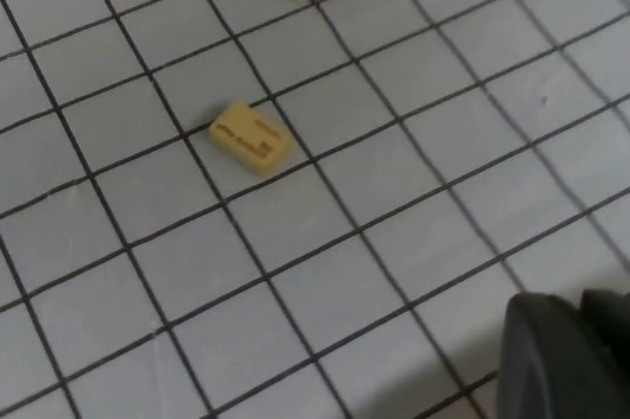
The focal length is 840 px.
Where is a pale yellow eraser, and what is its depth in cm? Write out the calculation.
Position in the image: (243, 132)
Opposite edges: (219, 117), (282, 159)
Apparent size = sqrt((282 - 219)**2 + (159 - 117)**2) = 76 px
Actual size ~ 3.8 cm
Distance from the camera = focal length * actual size / apparent size = 840 * 3.8 / 76 = 42.0 cm
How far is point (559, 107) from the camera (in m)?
0.452
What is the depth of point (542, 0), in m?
0.487
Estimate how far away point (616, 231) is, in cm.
42.0
